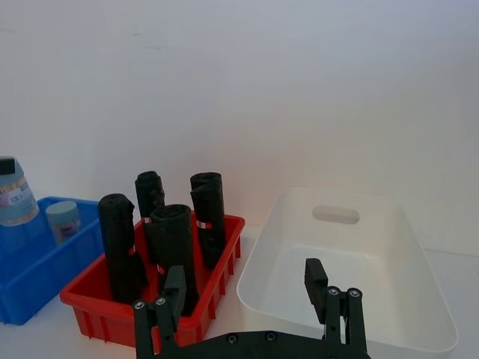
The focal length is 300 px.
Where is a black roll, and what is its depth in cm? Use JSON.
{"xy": [206, 185], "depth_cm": 42.5}
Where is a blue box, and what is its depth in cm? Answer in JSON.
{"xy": [37, 267], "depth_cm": 39.8}
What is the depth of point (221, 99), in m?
0.540
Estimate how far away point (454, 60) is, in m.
0.419
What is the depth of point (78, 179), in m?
0.716
